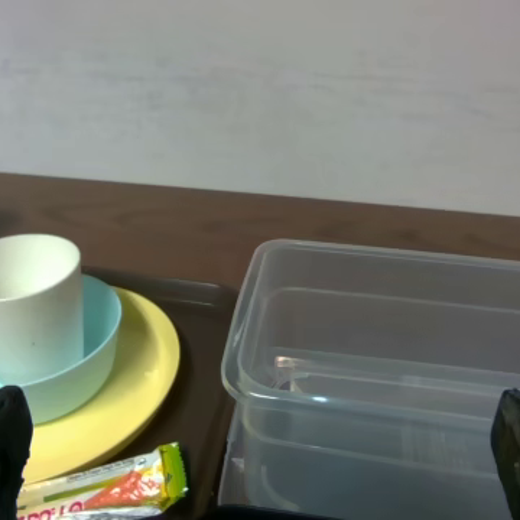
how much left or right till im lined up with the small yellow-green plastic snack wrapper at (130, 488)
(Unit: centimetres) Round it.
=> 6 to the left
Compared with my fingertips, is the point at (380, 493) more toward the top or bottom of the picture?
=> bottom
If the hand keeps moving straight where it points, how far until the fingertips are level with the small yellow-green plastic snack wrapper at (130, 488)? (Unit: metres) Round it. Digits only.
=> 0.10
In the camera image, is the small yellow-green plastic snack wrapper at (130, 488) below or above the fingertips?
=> below
